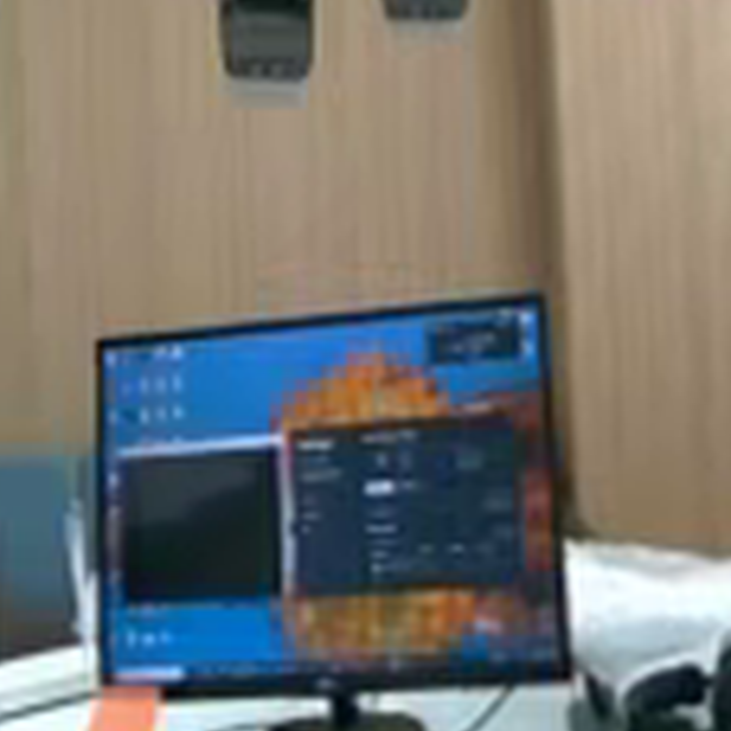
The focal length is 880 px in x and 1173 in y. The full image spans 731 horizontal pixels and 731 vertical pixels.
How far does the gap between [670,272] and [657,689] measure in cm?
160.7

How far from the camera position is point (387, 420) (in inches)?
40.69

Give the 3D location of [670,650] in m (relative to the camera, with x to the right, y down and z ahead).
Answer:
(0.369, 0.259, 1.087)

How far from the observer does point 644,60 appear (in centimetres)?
246.5

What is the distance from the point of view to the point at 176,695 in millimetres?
1052

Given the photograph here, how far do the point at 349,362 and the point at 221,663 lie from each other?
302 millimetres

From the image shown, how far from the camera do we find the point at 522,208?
2670mm

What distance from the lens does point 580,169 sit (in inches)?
97.66

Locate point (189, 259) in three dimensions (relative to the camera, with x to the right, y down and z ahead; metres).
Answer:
(-0.538, -0.245, 2.674)

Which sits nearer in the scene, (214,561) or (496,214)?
(214,561)

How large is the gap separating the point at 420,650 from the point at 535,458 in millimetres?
209

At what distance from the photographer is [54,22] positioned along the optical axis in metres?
2.612

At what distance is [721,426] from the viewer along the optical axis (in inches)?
99.68

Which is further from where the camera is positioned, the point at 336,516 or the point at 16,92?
the point at 16,92

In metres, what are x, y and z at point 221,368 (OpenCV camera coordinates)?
(-0.174, 0.002, 1.066)

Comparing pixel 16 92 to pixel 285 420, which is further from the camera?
pixel 16 92

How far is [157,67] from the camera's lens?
8.668 ft

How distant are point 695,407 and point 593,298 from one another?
37.8 centimetres

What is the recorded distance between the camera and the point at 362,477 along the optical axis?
103.5 cm

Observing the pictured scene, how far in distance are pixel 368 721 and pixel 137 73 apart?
1950 mm

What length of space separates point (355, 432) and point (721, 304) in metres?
1.811
